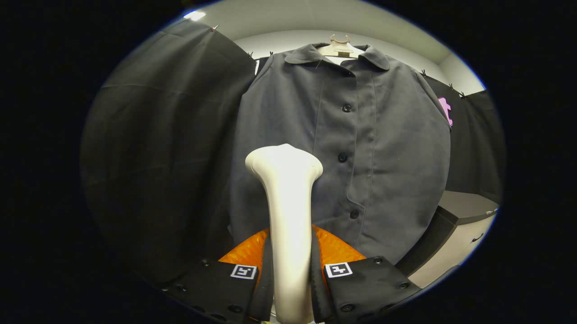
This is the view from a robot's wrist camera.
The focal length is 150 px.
Quick one: depth of pixel x=393, y=119? Use a full sentence.
Pixel x=393, y=119 lies at roughly 21.4 centimeters from the camera.
camera to pixel x=380, y=205 distance pls
Use a full sentence.
The z-distance from the camera to pixel x=380, y=205 is 21.6 centimeters.
the depth at pixel x=294, y=238? Use a full sentence.
The camera sees pixel x=294, y=238 at a depth of 10.5 centimeters.
